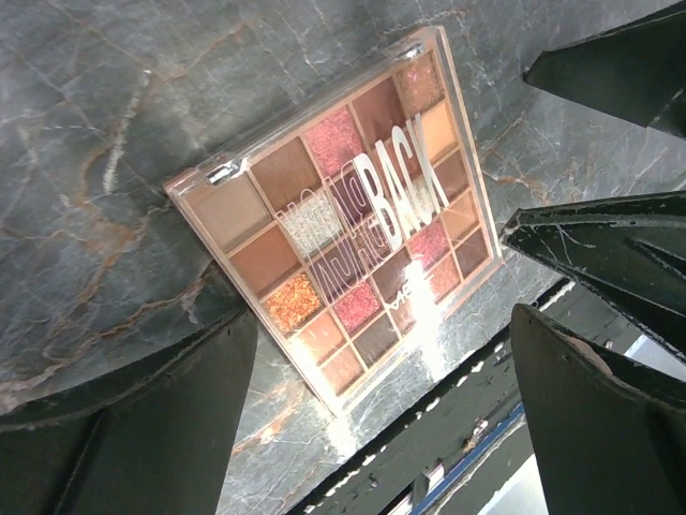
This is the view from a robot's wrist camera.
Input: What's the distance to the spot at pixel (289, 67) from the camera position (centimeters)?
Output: roughly 13.7 centimeters
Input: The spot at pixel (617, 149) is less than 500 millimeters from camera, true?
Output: yes
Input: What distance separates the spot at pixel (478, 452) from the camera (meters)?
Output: roughly 0.263 meters
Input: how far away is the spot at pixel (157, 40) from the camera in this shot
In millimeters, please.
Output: roughly 118 millimeters
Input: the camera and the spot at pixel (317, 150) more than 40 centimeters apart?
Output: no
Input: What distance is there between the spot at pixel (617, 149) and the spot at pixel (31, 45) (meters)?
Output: roughly 0.272 meters
